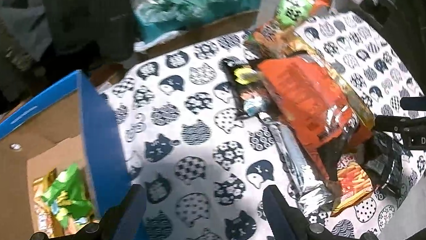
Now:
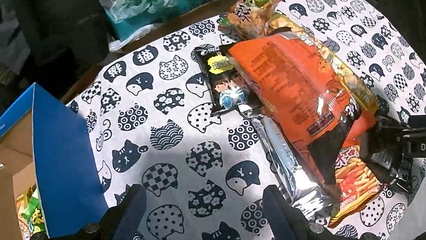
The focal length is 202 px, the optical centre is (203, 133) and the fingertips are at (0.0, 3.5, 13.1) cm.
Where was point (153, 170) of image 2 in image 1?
[184, 162]
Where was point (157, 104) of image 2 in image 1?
[187, 105]
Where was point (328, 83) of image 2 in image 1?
[336, 100]
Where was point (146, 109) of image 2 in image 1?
[178, 108]
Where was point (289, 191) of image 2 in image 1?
[298, 187]
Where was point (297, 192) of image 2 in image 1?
[304, 188]
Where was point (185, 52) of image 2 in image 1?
[214, 62]
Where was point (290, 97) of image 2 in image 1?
[306, 109]
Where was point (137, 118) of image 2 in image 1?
[169, 115]
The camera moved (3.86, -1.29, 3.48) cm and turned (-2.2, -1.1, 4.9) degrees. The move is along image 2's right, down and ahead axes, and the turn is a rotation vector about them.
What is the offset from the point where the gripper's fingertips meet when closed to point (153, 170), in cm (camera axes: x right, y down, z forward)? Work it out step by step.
Same point in image 1: (184, 162)
Lens distortion: small
With the camera's turn undone = (184, 162) rotated by (2.2, 1.1, -4.9) degrees = (190, 155)
Shift in x = 190 - 153 = 37 px
Pixels from centre = 190 - 203 = -13 px
Depth = (focal length * move right - pixels from centre * move ahead) / shift = (202 * 3.86 - (-13) * 3.48) / 37 = (779.72 - (-45.24)) / 37 = 824.96 / 37 = 22.3 cm
Right of the camera = (x - centre x) * depth / focal length = (153 - 203) * 22.3 / 202 = -5.5 cm
Down from the camera = (y - centre y) * depth / focal length = (170 - 133) * 22.3 / 202 = 4.1 cm
From the fingertips = (right, down, depth) - fingertips = (-5.5, 4.1, 22.3) - (0.0, 3.5, 13.1) = (-5.5, 0.6, 9.2) cm
Is that point where the fingertips would close? no
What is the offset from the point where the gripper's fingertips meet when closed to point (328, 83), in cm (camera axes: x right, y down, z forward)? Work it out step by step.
Same point in image 1: (336, 100)
Lens distortion: too large to triangulate
Depth ≈ 14.7 cm
Right of the camera ≈ 10.8 cm
Down from the camera ≈ -4.4 cm
From the fingertips = (right, down, depth) - fingertips = (10.8, -4.4, 14.7) - (0.0, 3.5, 13.1) = (10.8, -7.9, 1.6) cm
Is that point where the fingertips would close? no
